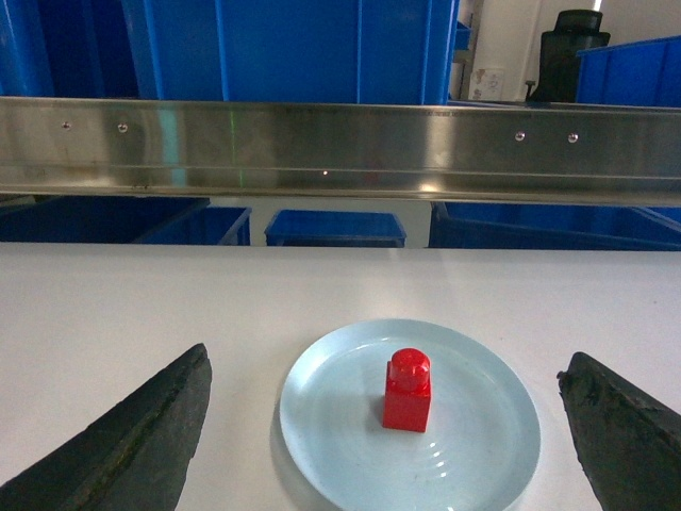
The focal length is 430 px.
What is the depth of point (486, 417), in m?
0.314
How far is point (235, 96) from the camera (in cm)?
42.7
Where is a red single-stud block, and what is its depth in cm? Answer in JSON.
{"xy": [407, 391], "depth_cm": 29.1}
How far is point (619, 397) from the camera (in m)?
0.081
